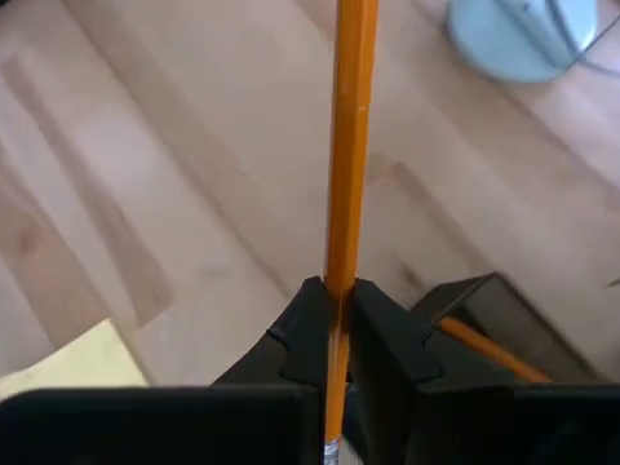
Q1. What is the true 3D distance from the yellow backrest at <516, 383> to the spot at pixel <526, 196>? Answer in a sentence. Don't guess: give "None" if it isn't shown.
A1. None

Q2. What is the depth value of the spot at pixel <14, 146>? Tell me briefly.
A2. 30.8cm.

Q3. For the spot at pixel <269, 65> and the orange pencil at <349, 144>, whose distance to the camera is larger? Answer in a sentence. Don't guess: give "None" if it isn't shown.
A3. The spot at pixel <269, 65> is deeper.

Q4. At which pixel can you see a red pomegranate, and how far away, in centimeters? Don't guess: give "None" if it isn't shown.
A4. None

